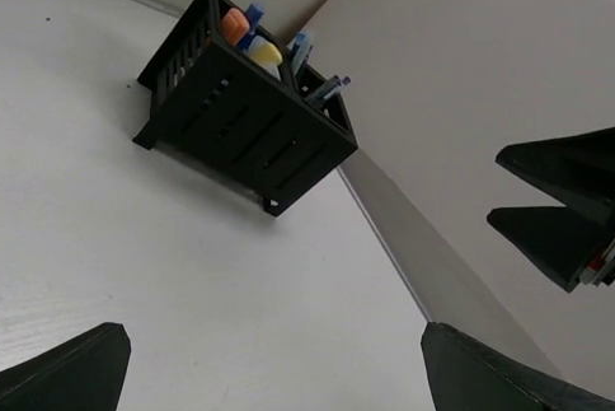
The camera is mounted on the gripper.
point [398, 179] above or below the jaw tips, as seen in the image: above
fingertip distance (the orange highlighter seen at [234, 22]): 382 millimeters
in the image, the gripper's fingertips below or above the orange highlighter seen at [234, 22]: below
